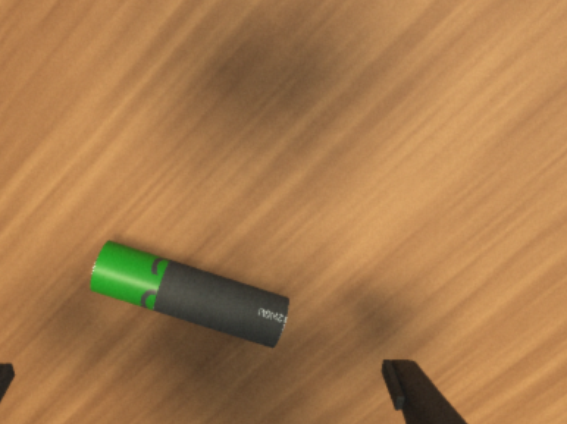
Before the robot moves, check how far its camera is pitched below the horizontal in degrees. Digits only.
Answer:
77
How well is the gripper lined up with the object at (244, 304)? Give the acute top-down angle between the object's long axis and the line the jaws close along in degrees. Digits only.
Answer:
18
